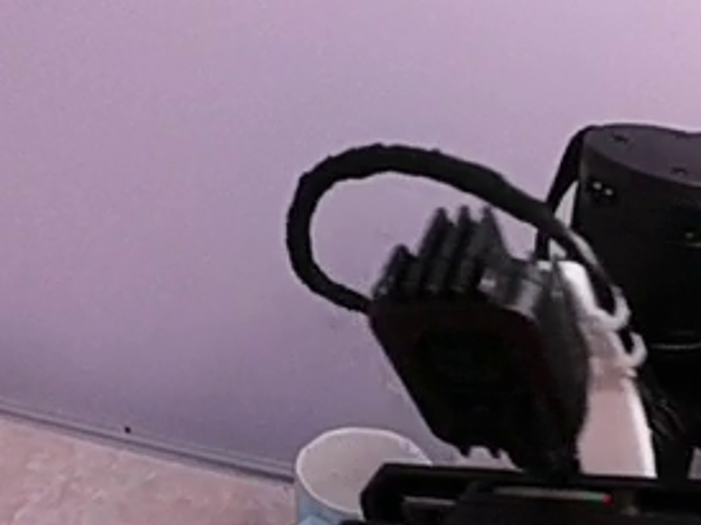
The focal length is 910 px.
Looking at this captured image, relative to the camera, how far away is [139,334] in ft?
2.50

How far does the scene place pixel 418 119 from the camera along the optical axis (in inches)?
24.75

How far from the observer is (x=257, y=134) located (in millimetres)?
665

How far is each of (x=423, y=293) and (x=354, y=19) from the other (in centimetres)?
47.6

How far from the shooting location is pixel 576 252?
192mm

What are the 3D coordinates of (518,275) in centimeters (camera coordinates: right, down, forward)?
(3.2, 0.2, 17.0)

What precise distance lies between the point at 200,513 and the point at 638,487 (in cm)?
49.6

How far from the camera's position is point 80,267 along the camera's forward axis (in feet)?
2.47

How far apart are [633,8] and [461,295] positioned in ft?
1.51

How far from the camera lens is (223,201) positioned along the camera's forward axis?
0.69 metres

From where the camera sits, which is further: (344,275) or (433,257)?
(344,275)

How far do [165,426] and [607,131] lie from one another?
0.61 meters

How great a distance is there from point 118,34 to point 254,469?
0.36 meters

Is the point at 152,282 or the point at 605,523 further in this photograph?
the point at 152,282

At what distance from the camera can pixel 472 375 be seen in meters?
0.18

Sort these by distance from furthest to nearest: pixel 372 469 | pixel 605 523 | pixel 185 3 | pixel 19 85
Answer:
pixel 19 85
pixel 185 3
pixel 372 469
pixel 605 523

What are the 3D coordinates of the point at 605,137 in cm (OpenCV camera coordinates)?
(7.6, -3.9, 26.5)

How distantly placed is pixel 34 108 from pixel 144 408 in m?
0.28

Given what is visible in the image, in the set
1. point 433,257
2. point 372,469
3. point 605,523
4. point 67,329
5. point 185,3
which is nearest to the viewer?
point 433,257

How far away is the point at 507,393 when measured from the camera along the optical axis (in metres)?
0.19

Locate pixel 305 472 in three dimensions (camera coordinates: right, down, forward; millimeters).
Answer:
(-28, 122, 524)

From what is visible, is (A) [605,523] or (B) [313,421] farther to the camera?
(B) [313,421]

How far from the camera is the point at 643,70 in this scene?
0.57m
